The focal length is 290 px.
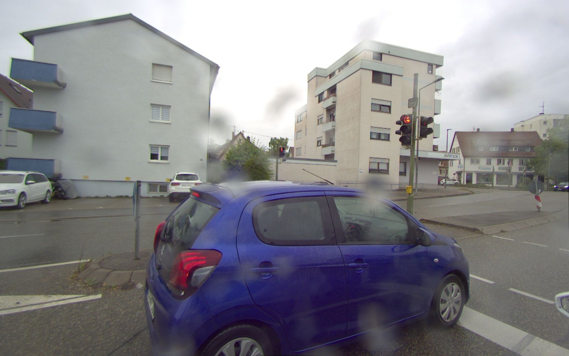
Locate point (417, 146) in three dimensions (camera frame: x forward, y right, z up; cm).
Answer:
(3397, 1525, 376)

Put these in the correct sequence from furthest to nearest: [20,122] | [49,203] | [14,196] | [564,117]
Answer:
[564,117]
[20,122]
[49,203]
[14,196]

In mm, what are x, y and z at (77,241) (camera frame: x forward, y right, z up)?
(18095, -12973, -3626)

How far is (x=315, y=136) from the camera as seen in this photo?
38.7 m

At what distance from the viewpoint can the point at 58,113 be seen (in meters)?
17.7

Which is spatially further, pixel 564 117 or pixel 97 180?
pixel 564 117

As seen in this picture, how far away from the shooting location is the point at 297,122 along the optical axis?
50.4 m

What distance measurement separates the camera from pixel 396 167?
30877mm

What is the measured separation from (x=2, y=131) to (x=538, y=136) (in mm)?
94884

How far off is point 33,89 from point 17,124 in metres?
2.47

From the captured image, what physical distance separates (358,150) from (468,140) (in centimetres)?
5501

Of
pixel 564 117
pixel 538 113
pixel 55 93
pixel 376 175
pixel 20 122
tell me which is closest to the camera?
pixel 20 122

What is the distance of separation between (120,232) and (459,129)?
77508 mm

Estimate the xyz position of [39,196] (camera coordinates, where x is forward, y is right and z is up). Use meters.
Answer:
(13.47, -11.41, -0.74)

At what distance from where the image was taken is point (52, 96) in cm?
1767

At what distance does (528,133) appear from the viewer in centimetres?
6878

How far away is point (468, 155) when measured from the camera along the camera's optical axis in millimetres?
67849

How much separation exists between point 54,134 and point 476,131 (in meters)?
81.7

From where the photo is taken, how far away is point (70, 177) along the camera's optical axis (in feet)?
59.5

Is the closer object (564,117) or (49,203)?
(49,203)

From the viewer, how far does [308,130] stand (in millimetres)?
40814

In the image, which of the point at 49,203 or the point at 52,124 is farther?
the point at 52,124

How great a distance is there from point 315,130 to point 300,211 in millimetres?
36433
